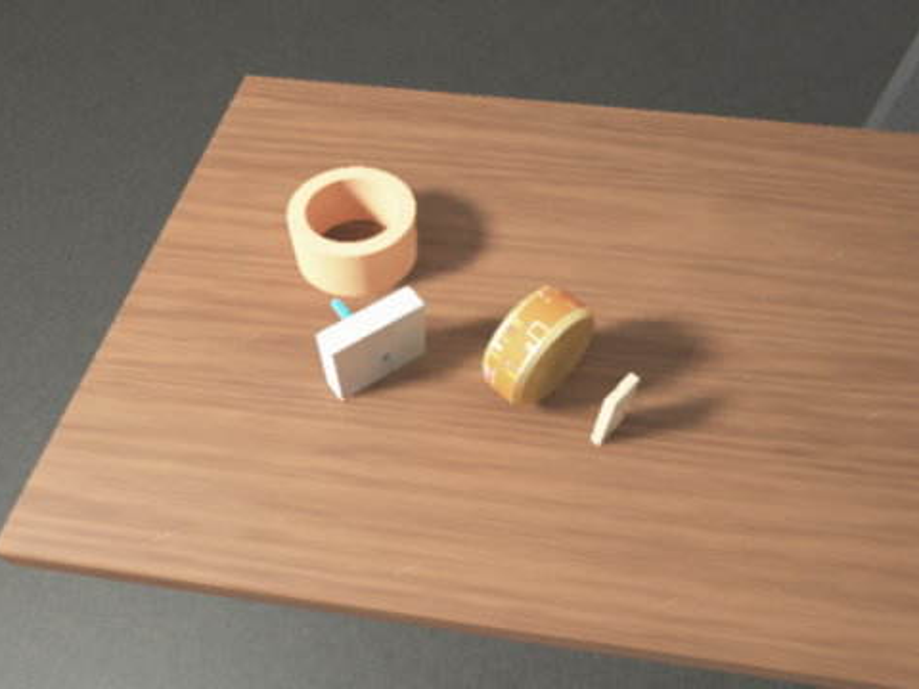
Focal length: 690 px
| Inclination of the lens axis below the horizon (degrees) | 54° |
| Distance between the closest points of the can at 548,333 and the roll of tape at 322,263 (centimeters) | 12.6 cm |
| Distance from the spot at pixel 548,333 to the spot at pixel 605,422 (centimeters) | 7.4 cm |
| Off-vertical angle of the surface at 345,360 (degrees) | 0° |
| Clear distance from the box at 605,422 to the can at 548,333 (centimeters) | 4.4 cm |
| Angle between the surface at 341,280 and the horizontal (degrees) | 90° |
